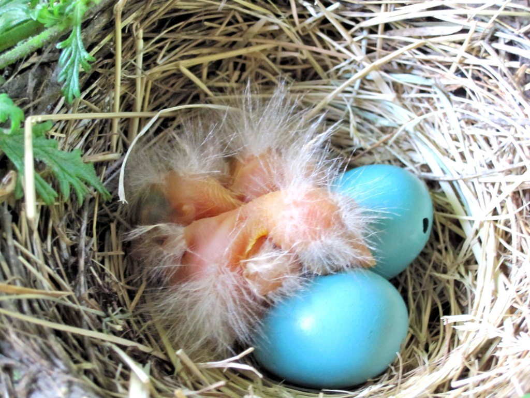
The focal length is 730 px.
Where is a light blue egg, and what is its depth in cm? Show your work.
Pixel: (334, 331)
Opposite edges: (256, 359), (405, 306)
Apparent size = √((405 − 256)² + (359 − 306)²) = 158 px
True size ≈ 2.8 cm
Depth = focal length × true size ÷ apparent size = 730 × 2.8 ÷ 158 = 12.9 cm
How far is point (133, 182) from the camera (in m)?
0.142
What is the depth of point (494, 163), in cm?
14.5
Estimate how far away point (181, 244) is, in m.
0.136
